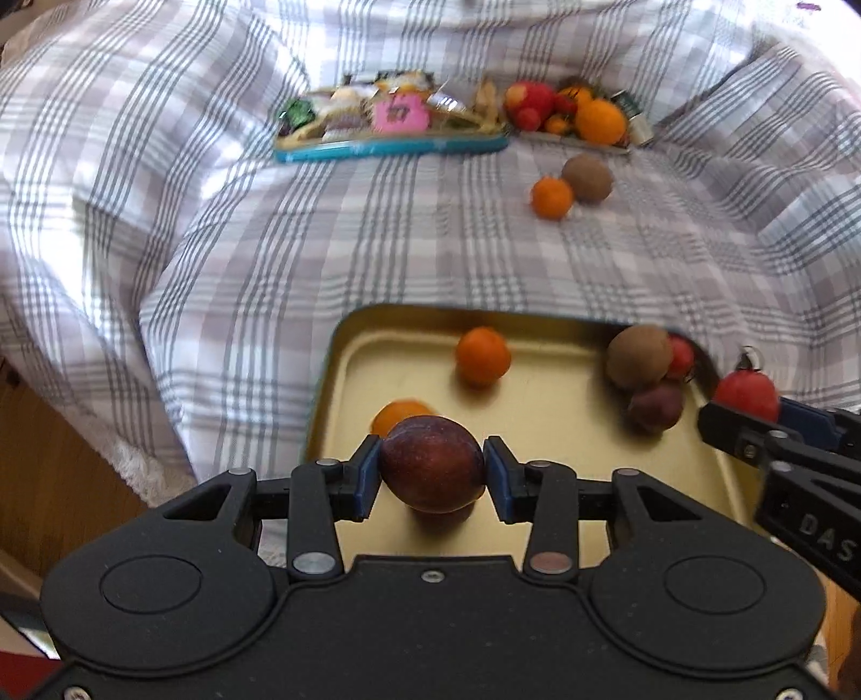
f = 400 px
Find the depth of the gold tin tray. 0.282 m from the camera.
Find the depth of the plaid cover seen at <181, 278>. 0.329 m from the camera.
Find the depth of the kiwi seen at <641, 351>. 0.268 m from the camera.
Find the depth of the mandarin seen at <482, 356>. 0.268 m from the camera.
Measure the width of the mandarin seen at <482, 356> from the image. About 0.038 m.
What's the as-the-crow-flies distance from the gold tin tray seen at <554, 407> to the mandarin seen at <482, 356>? Just about 0.068 m.
